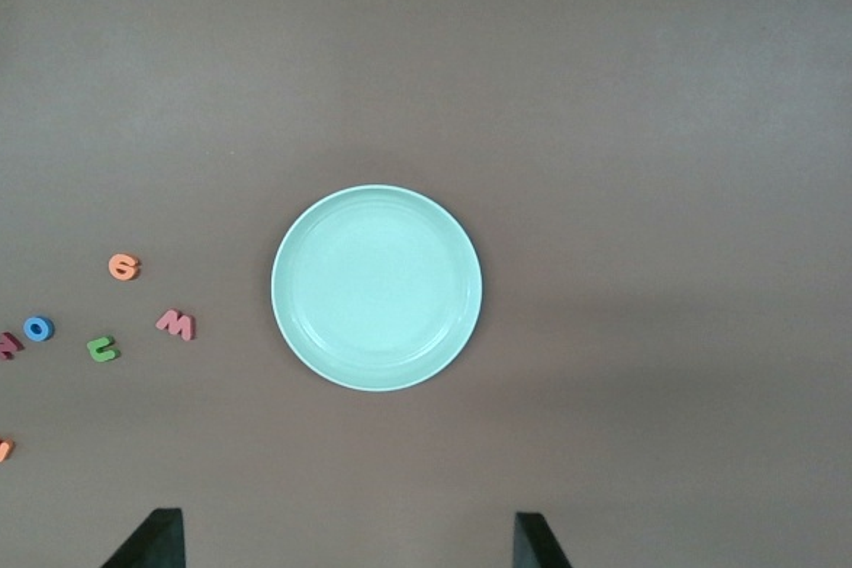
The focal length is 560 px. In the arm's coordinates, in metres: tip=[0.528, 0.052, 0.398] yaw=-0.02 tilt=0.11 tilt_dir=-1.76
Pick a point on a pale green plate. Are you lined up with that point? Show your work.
Pale green plate: pixel (376, 288)
Spot straight below the gripper: (383, 289)
Offset right in the image ≈ -0.007 m
Offset up in the image ≈ 0.001 m
Image right, in the arm's axes = (cos(yaw), sin(yaw)) = (cos(-0.02), sin(-0.02)) = (1.000, -0.020)
Image up, in the arm's axes = (-sin(yaw), cos(yaw)) = (0.020, 1.000)
Move = offset right × image right + offset up × image up = -0.007 × (1.000, -0.020) + 0.001 × (0.020, 1.000) = (-0.007, 0.001) m
New position = tip + move = (0.528, 0.052) + (-0.007, 0.001) = (0.521, 0.053) m
Distance to move = √((-0.007)² + 0.001²) = 0.007 m
Lined up (within 0.02 m)? 0.007 < 0.02, so yes
